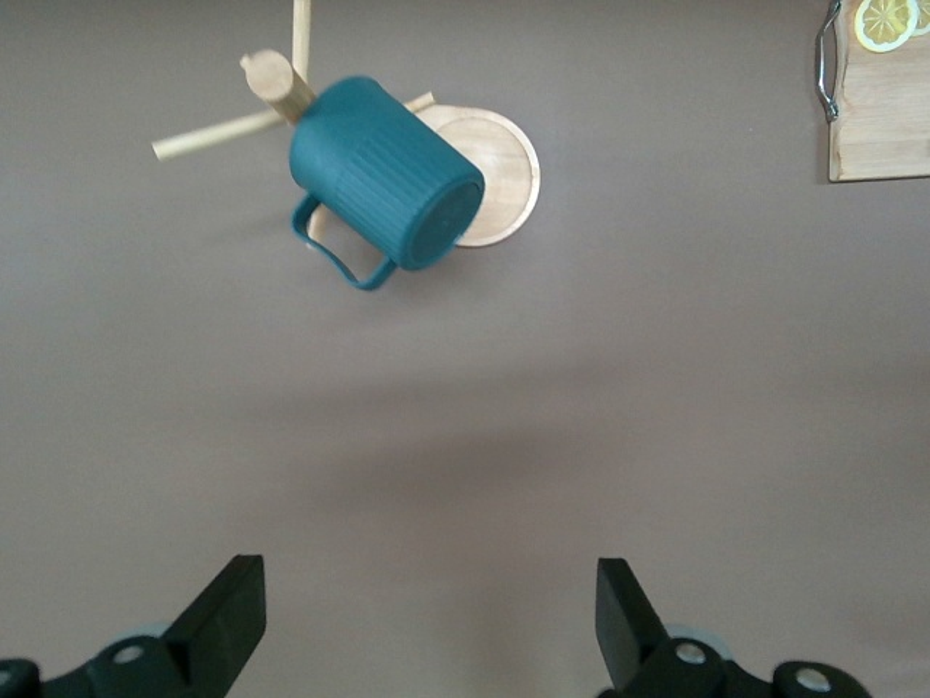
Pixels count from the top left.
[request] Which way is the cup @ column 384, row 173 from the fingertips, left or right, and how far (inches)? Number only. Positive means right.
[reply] -1.5
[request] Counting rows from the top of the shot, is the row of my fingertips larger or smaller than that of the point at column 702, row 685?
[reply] smaller
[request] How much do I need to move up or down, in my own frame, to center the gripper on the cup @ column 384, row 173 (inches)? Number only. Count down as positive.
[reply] -5.9
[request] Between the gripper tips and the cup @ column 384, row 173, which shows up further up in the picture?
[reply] the cup @ column 384, row 173
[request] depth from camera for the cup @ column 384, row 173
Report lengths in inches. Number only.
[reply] 12.4
